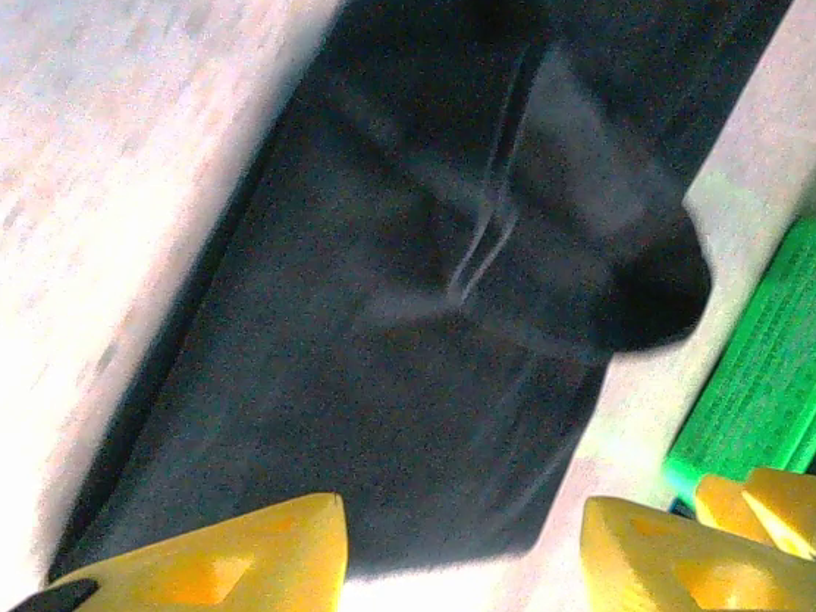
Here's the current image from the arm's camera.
| the black cloth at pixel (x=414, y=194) side relative to gripper (left/right) | left |
| axial distance tip to the black cloth | 10.5 cm |
| the black cloth vertical misalignment, end effector frame | 2.6 cm up |
